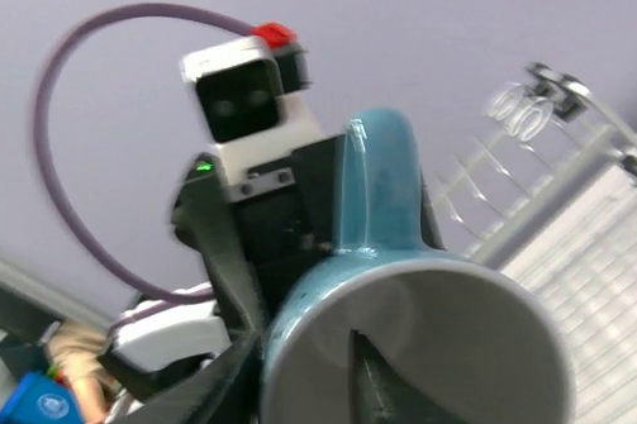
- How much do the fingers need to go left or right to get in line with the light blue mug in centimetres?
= right 5.6
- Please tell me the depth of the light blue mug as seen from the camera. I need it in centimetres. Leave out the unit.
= 17.0
